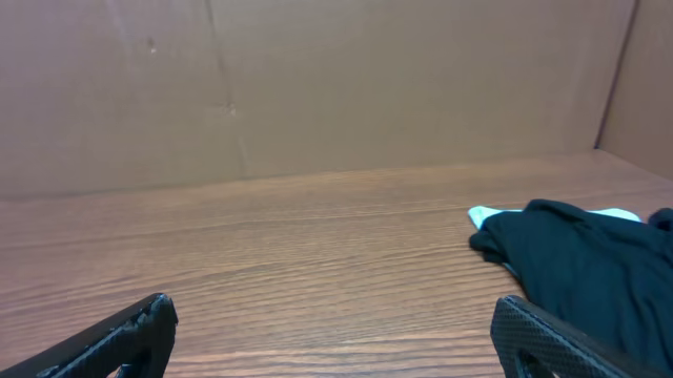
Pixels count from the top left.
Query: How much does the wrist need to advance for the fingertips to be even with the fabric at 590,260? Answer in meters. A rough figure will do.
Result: 0.18
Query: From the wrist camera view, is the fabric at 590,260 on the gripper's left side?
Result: no
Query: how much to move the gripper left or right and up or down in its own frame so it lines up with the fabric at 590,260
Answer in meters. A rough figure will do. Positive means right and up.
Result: [0.23, -0.12]
